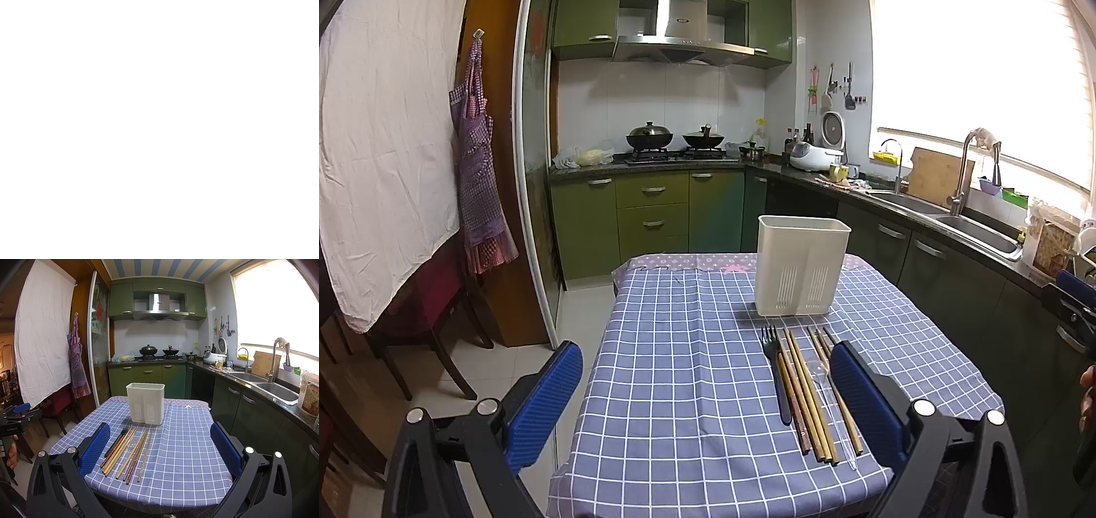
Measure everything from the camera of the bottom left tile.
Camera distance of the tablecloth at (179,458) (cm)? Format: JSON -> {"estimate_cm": 32.3}
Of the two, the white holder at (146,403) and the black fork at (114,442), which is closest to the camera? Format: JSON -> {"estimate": "black fork"}
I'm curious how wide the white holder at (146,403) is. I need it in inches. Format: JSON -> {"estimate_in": 5.7}
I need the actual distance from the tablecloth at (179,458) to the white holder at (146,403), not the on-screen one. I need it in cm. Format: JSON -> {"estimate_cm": 23.5}
